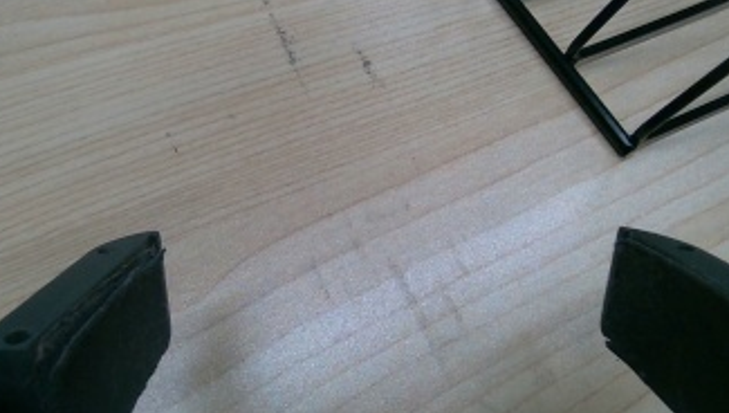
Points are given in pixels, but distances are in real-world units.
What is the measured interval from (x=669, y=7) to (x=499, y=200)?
0.098 m

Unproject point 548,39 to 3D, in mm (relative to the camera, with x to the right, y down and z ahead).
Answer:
(58, -53, 159)

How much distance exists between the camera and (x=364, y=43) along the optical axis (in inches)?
6.26

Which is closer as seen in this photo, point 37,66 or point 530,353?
point 530,353

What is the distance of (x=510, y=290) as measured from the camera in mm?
128

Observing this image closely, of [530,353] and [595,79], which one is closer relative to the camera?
[530,353]

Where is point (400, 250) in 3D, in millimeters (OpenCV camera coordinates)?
(9, 12, 131)

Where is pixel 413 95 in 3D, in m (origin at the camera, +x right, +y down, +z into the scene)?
(0.015, -0.034, 0.152)

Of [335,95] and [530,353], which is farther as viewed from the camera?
[335,95]

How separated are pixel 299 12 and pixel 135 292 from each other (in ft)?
0.386

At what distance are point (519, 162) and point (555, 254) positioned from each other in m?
0.029

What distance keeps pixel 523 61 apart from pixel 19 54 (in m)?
0.162

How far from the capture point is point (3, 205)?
13.0 cm

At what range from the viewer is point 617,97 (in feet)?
0.509

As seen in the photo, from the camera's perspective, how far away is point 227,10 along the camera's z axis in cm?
16.2

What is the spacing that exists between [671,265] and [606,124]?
7.9 centimetres

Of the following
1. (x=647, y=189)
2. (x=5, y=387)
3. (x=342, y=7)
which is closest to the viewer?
(x=5, y=387)

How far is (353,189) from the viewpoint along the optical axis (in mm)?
138

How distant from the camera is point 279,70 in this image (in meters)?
0.153

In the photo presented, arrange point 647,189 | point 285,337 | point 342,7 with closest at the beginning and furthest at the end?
1. point 285,337
2. point 647,189
3. point 342,7

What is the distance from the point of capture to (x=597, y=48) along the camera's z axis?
0.160 meters

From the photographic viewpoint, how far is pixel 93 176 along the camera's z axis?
135mm
